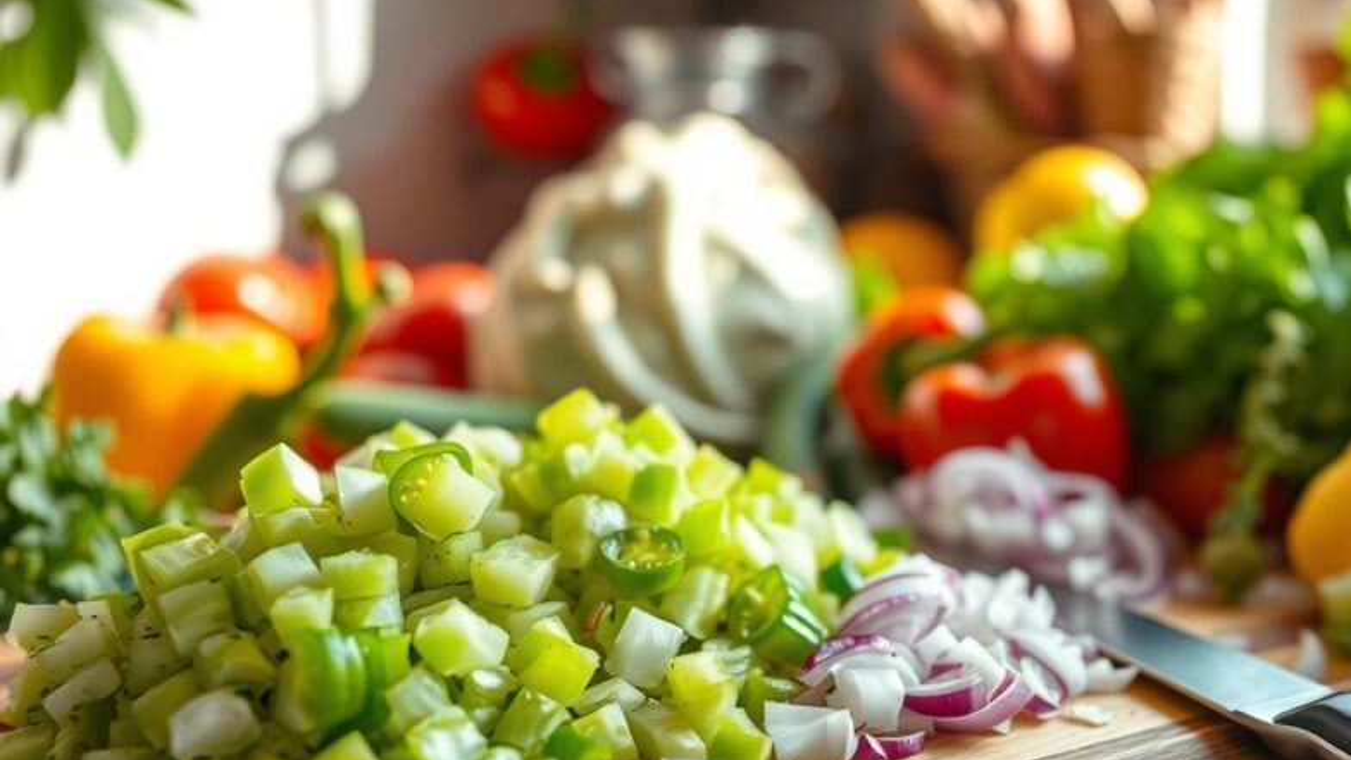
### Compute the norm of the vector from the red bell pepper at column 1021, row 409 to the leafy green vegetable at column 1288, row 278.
approx. 11.0cm

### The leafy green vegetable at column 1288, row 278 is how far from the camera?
approx. 95.8cm

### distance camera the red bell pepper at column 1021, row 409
approx. 98.0cm

